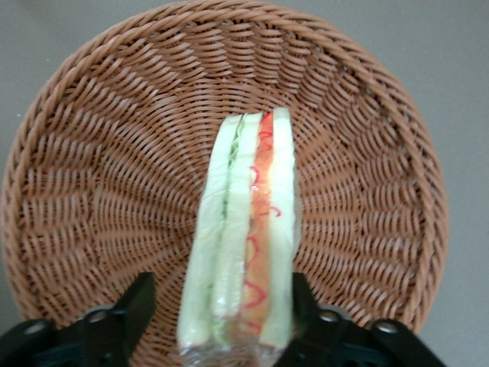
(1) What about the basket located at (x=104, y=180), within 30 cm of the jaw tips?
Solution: Yes.
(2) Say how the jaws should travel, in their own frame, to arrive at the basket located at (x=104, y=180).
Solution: Left by 10.2 cm, then up by 4.5 cm, then forward by 8.3 cm.
